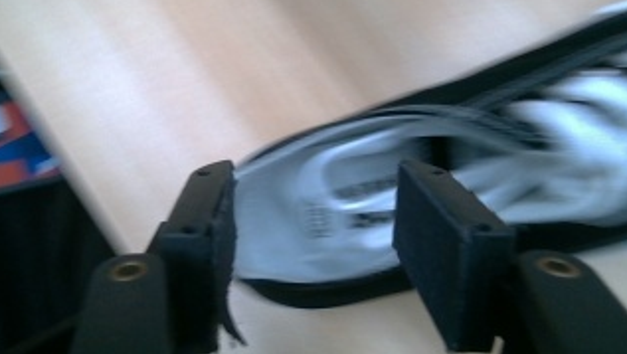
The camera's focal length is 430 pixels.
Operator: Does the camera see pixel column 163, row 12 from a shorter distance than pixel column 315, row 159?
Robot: nope
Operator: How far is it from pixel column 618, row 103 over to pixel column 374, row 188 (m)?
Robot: Roughly 0.095 m.
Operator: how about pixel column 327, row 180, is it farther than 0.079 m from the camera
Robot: yep
